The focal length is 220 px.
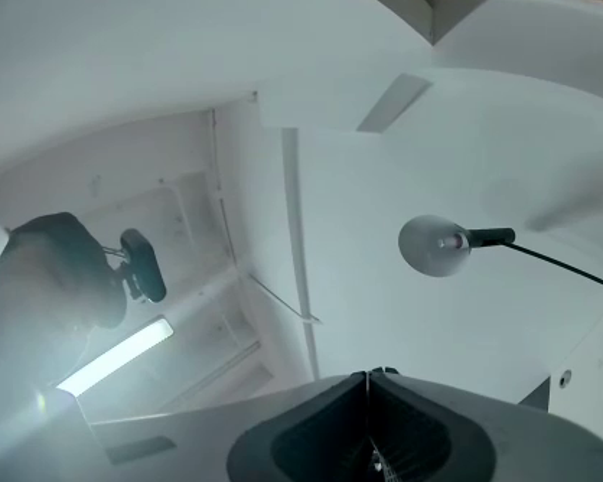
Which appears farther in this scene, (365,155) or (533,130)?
(365,155)

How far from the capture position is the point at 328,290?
1187mm

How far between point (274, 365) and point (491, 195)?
10.836ft

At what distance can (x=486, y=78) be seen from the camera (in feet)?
1.105

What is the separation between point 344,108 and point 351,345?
121.7 centimetres

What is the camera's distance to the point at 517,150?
1.113ft

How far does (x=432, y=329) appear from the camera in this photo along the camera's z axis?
27.77 inches

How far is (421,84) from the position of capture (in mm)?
453

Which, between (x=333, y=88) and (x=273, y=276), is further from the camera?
(x=273, y=276)

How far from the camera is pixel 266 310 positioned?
204.3 centimetres

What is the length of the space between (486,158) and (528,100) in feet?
0.584

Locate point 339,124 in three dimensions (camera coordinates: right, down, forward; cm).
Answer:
(9.2, -33.0, 58.5)

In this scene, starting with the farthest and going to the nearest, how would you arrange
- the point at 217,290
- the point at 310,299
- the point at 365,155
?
1. the point at 217,290
2. the point at 310,299
3. the point at 365,155

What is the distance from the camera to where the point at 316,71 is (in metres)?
0.579

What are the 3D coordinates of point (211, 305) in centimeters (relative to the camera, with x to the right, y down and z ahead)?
(-96.4, 64.1, 227.4)

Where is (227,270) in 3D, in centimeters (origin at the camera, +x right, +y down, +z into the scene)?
(-73.9, 27.9, 220.6)

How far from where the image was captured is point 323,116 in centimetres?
62.1

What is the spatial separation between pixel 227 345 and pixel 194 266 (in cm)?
126.3

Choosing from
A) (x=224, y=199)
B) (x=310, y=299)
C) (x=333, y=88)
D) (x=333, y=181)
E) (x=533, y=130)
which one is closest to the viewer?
(x=533, y=130)

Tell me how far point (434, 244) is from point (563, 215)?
0.362 meters

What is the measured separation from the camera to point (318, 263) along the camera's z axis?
3.821 feet

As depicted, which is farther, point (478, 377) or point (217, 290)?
point (217, 290)

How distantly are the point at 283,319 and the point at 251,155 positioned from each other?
1256 mm
